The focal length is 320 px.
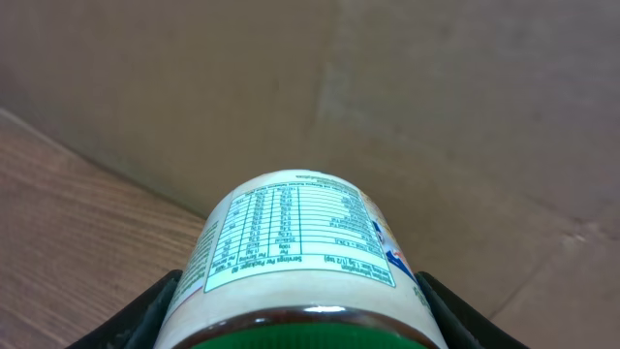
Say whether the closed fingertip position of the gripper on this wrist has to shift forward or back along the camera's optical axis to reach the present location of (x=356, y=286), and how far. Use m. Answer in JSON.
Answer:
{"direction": "back", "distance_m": 0.032}

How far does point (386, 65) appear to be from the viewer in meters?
0.149

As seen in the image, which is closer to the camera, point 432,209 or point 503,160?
point 503,160

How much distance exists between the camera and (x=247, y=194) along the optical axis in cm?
9.6

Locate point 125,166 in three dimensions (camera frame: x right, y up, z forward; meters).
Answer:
(-0.179, 0.006, 0.308)

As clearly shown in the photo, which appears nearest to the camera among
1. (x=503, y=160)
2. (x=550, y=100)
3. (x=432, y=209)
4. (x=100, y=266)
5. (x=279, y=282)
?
(x=279, y=282)

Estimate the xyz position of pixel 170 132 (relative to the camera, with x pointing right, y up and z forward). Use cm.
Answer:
(-11.0, 3.3, 25.2)

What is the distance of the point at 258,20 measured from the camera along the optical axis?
166mm

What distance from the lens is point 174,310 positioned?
67mm

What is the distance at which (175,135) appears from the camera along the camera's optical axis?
0.825 ft

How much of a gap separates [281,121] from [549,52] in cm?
13.4

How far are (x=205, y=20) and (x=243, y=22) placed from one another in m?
0.028

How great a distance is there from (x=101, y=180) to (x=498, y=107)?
319 millimetres

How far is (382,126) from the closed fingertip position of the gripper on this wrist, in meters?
0.101

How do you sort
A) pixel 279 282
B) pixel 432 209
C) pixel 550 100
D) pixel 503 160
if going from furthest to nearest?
pixel 432 209 > pixel 503 160 > pixel 550 100 > pixel 279 282

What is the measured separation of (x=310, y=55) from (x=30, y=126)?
35.0 cm

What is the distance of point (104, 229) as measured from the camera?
0.251 meters

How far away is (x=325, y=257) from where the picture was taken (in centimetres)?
6.8

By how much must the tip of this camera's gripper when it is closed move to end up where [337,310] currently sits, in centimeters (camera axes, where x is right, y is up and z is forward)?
(0.6, 0.9, -3.7)

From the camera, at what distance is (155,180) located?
296 millimetres

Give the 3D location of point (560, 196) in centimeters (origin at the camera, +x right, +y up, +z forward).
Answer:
(11.8, -1.1, 14.6)

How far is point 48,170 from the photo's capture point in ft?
0.958

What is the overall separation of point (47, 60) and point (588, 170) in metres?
0.405

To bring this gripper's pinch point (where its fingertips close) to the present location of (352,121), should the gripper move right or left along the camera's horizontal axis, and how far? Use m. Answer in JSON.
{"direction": "right", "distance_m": 0.025}

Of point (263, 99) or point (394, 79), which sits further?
point (263, 99)

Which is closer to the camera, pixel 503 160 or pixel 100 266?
pixel 503 160

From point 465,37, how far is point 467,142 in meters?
0.048
